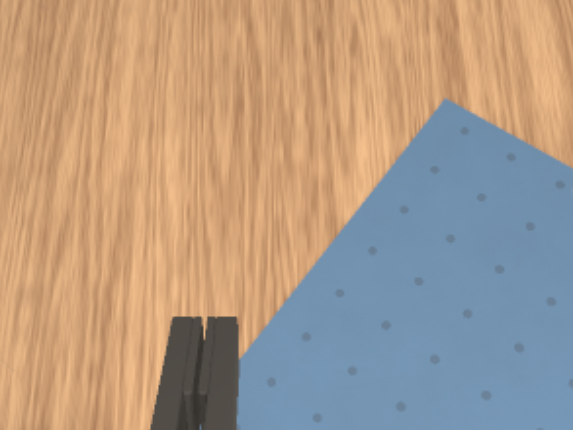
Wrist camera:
[request] How much distance separates the camera from point (x=69, y=69) in millimetres? Roughly is fine. Say it as you would aloud.
[reply] four hundred thirty-one millimetres
[request] what is distance of point (x=495, y=143) to the camera
In millimetres, please. Roughly is fine. Say it as you would aloud.
[reply] three hundred seventy-five millimetres
[request] Give the depth of point (x=251, y=200) relative to the camera. In millimetres, please. Roughly is fine. Say it as you would aloud.
[reply] three hundred seventy-nine millimetres
[request] What is the depth value of point (x=98, y=300) in millimetres? Roughly is fine. Say it as you would aloud.
[reply] three hundred sixty-five millimetres
[request] Say the depth of point (x=462, y=268). In millimetres, please. Roughly is fine. Say it as you would aloud.
[reply] three hundred forty-nine millimetres
[request] If you stretched a string from point (x=251, y=200) straight to point (x=98, y=300), how long would it be in millimetres? Roughly is fine. Say it as you would aloud.
[reply] one hundred two millimetres
[request] Looking at this photo, what's the depth of point (x=94, y=198) in millimetres? Roughly is fine. Say it as you would aloud.
[reply] three hundred ninety-one millimetres
[request] Checking: how far is point (x=153, y=360) from my camera right now in millimetres? Roughly is fine. Say it as you would aloud.
[reply] three hundred forty-eight millimetres
